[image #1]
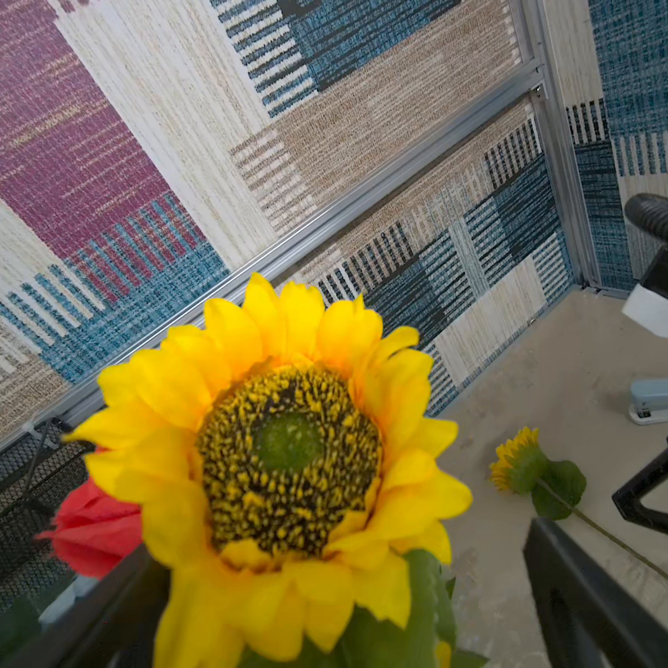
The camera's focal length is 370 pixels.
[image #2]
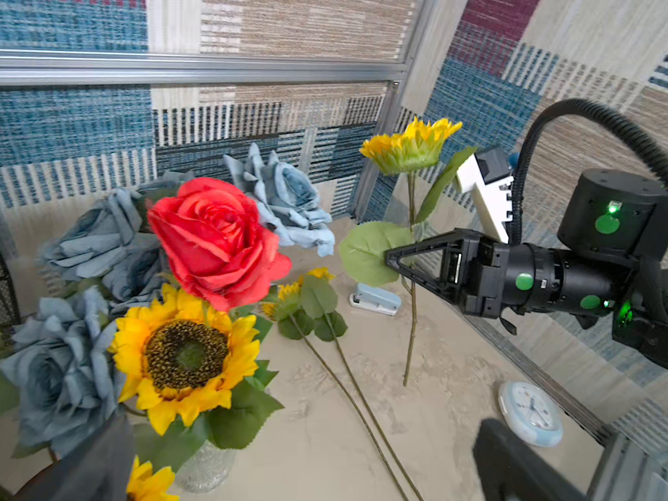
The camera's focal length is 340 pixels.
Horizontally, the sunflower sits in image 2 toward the left.
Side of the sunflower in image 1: right.
